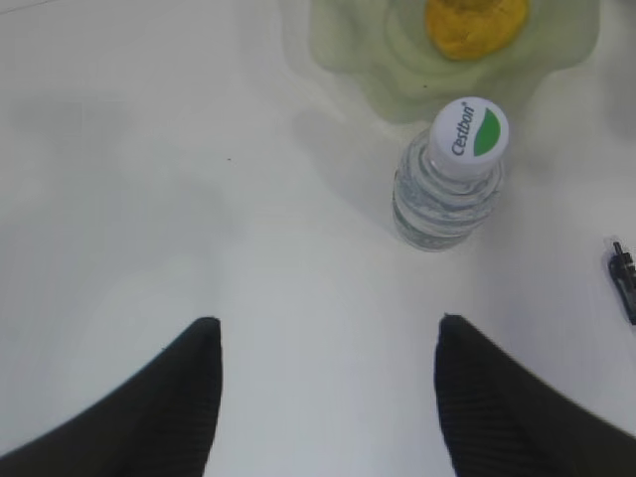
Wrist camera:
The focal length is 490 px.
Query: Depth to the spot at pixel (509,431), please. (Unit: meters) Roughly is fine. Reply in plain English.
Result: Depth: 0.08 metres.
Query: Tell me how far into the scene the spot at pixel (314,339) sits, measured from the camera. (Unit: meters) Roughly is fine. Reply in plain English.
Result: Approximately 0.37 metres.
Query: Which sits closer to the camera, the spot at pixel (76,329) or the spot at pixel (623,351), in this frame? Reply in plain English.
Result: Looks like the spot at pixel (623,351).
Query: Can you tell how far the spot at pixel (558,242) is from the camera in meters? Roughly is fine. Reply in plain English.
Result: Approximately 0.36 metres.
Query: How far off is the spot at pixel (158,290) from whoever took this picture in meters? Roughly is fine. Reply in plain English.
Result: The depth is 0.40 metres.
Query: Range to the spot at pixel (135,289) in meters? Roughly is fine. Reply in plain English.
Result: Its depth is about 0.40 metres.
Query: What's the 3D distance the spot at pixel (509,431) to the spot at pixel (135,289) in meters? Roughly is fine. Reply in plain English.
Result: Best guess: 0.37 metres.
